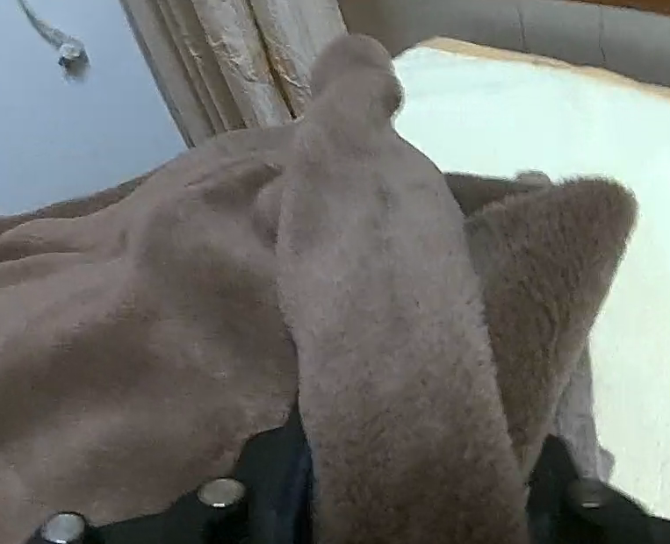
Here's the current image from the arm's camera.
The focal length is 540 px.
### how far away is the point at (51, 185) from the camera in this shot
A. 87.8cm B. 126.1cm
A. 87.8cm

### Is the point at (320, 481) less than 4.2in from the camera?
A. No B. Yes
B. Yes

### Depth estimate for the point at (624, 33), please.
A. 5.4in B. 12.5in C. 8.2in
B. 12.5in

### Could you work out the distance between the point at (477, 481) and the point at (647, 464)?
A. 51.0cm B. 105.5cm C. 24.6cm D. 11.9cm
D. 11.9cm

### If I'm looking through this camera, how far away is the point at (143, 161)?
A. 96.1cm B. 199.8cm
A. 96.1cm

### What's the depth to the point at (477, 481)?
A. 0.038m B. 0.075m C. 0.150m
B. 0.075m

